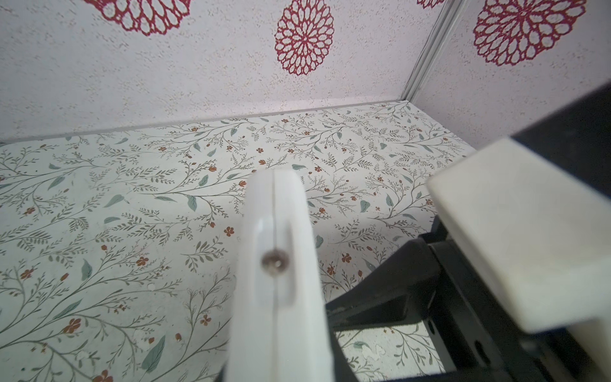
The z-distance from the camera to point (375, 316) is 13.6 centimeters.
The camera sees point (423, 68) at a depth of 74.0 centimeters.
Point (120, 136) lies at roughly 48.2 centimeters from the camera.
